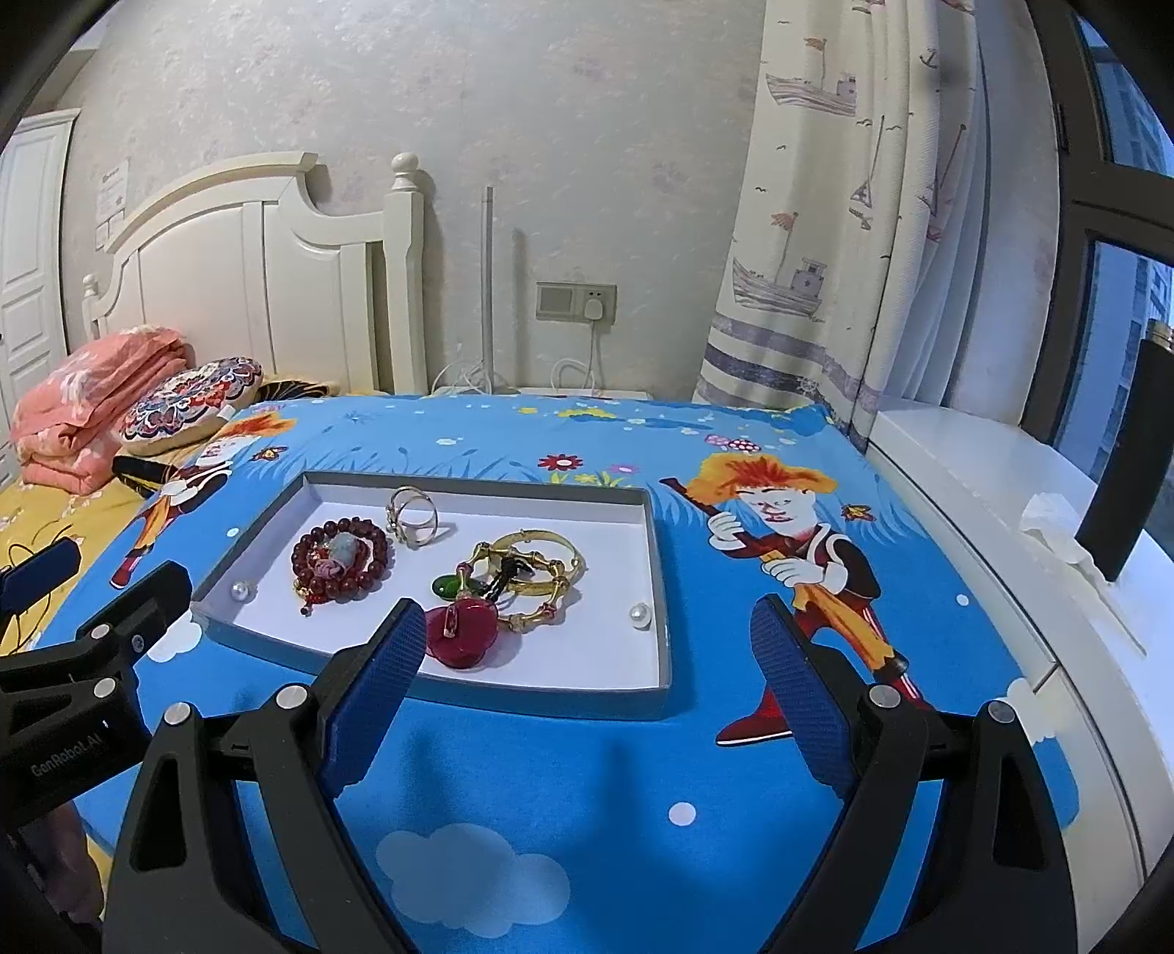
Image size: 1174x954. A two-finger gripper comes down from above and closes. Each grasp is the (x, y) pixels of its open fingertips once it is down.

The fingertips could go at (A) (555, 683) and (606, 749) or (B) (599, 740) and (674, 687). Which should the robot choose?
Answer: A

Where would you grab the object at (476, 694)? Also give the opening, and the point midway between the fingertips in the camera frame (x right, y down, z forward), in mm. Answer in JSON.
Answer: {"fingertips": [[613, 677], [638, 756]], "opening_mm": 49, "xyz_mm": [17, 114, 203]}

